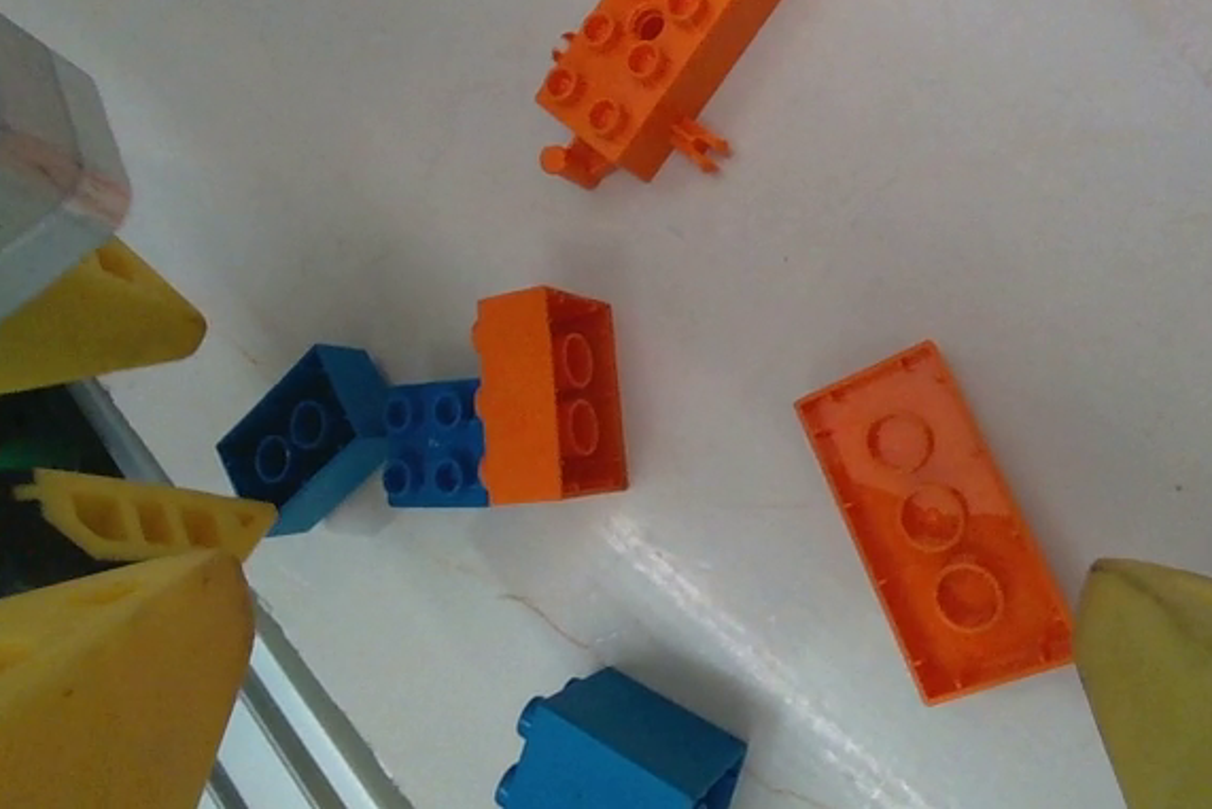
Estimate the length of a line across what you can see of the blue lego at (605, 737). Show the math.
Real size: about 4.8 cm
Endpoints: (521, 737), (737, 737)
Size in pixels = 737 - 521 = 216 px
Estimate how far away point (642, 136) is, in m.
0.201
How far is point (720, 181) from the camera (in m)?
0.207
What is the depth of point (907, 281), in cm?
18.5
